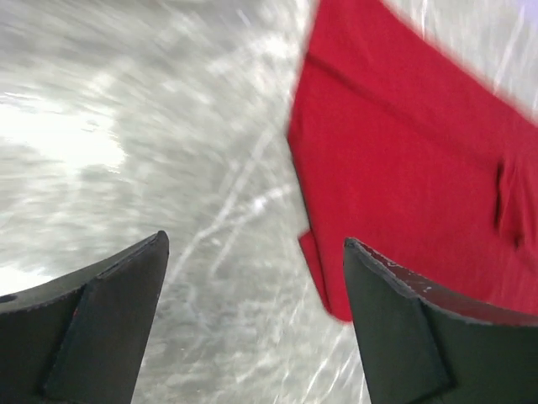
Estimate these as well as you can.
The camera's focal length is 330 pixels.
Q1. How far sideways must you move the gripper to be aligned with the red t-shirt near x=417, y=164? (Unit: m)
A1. Approximately 0.197 m right.

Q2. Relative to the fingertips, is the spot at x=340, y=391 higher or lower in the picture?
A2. In the picture, the spot at x=340, y=391 appears lower than the fingertips.

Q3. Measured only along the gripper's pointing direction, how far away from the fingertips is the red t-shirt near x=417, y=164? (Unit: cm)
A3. The red t-shirt near x=417, y=164 is 23.2 cm ahead.

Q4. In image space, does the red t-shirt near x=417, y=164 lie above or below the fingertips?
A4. The red t-shirt near x=417, y=164 appears above the fingertips in the picture.

